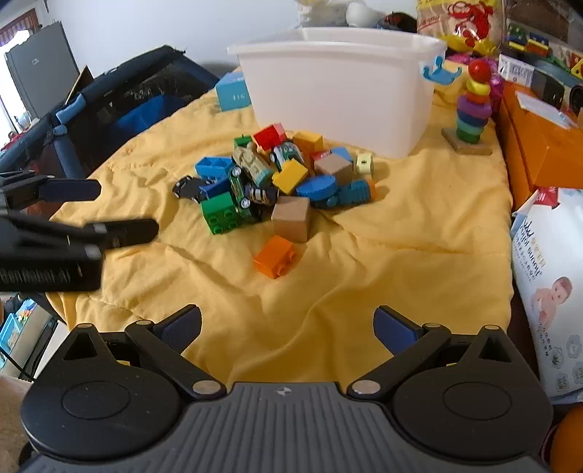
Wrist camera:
(1) If I flick the black toy car sideways toward whichever left-or-right border of the image is farthest, does it go left or right?
Solution: right
(2) If the goal is to get the black toy car nearer the photo's vertical midline, should I tap its left or right side?
Solution: left
